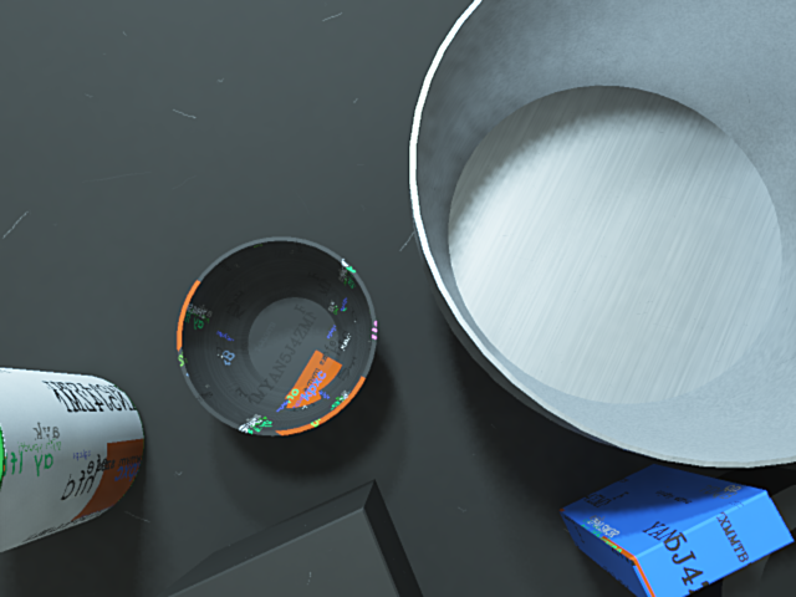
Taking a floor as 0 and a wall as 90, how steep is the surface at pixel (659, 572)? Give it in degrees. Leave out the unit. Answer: 0
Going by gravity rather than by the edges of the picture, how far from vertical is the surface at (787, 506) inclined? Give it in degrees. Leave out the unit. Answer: 90
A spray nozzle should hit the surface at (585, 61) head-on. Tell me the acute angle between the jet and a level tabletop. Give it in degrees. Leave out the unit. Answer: 25
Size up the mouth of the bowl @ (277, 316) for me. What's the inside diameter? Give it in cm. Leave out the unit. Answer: 8.8
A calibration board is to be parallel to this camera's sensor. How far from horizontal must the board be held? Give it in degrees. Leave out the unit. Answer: 11
